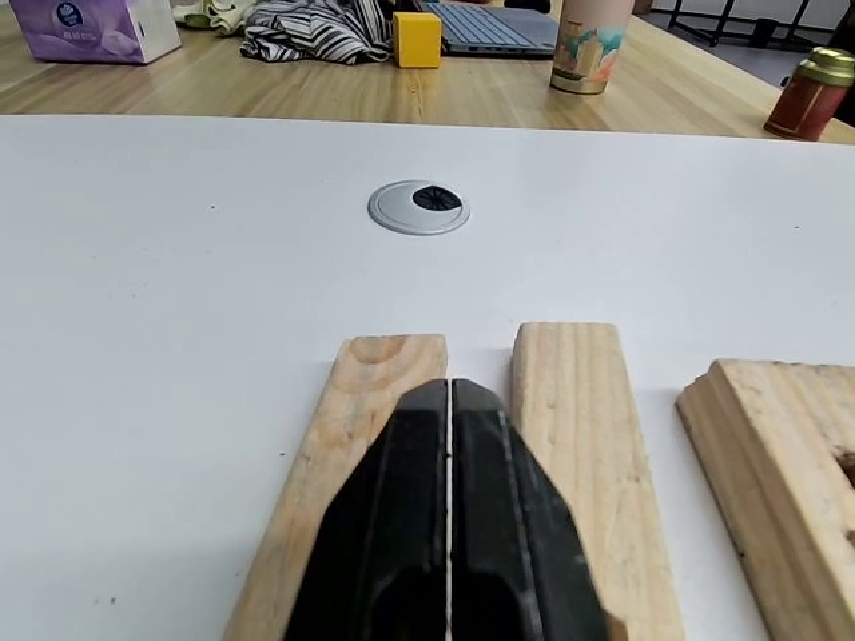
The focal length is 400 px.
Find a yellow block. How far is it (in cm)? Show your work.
Location: (416, 38)
Opposite edges: (393, 40), (440, 40)
Apparent size = 440 - 393 = 47 px
True size ≈ 5.4 cm
Depth = focal length × true size / apparent size = 400 × 5.4 / 47 = 46.0 cm
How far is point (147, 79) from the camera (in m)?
0.41
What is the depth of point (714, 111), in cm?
43.9
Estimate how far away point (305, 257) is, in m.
0.21
